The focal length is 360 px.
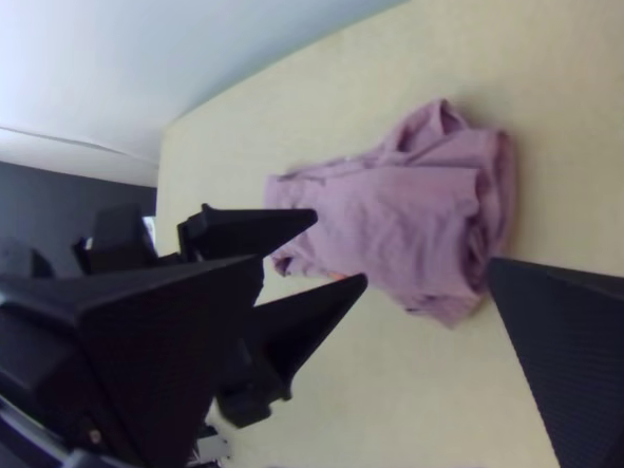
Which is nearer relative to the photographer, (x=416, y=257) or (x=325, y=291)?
(x=325, y=291)

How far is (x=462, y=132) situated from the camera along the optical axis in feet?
0.863

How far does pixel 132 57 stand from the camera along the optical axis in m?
0.532

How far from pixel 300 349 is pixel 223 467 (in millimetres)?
664

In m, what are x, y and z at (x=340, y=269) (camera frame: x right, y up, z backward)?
(0.027, -0.035, -0.350)

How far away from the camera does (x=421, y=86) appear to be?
1.072 ft

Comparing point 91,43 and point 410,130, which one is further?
point 91,43

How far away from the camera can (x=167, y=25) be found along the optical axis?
454 mm

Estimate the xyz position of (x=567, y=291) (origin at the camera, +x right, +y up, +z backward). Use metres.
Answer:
(0.051, -0.014, -0.060)

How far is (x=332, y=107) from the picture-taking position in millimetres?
417

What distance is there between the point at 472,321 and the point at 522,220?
0.323 feet

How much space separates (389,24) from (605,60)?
24.6 centimetres

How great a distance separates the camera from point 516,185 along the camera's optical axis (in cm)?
26.0

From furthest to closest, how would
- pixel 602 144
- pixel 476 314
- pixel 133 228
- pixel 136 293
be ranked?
pixel 476 314, pixel 602 144, pixel 133 228, pixel 136 293

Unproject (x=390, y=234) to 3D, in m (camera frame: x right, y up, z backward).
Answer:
(0.064, 0.000, -0.295)

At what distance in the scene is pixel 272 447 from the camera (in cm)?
50.6

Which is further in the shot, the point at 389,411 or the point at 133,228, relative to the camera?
the point at 389,411

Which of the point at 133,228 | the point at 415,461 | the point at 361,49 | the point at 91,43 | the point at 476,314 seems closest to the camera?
the point at 133,228

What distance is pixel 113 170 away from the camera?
54.50 inches

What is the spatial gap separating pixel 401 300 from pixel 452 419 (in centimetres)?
13.4

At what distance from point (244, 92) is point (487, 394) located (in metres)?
0.553

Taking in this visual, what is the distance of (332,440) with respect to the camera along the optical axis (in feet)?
1.356

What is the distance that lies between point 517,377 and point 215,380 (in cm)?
27.1
